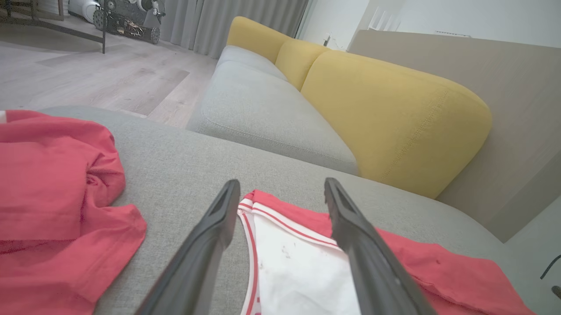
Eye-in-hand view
range to the spot at pixel (441, 43) (centimeters): 95
range the spot at pixel (167, 121) to the spot at pixel (441, 43) (centimeters): 140
farther from camera (the spot at pixel (436, 243) vs the spot at pixel (463, 96)): spot at pixel (463, 96)
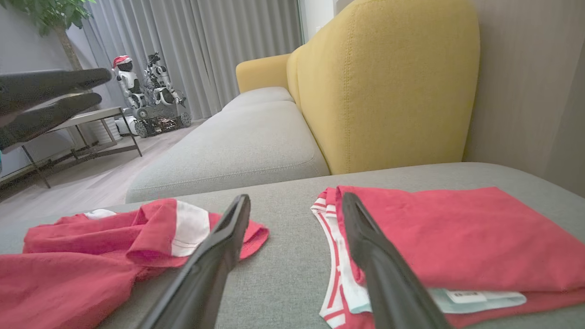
range to the spot at pixel (319, 268) (centimeters): 21
range the spot at pixel (339, 255) to the spot at pixel (214, 72) (centimeters): 379
farther from camera (the spot at pixel (214, 72) vs the spot at pixel (339, 255)): spot at pixel (214, 72)
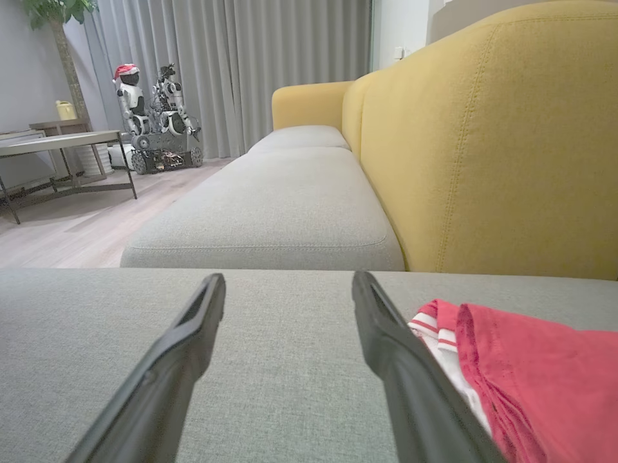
range to the spot at pixel (229, 28) (centimeters): 331
range the spot at pixel (270, 385) to the spot at pixel (229, 28) (centimeters): 385
farther from camera (the spot at pixel (265, 395) vs the spot at pixel (376, 22)): spot at pixel (376, 22)
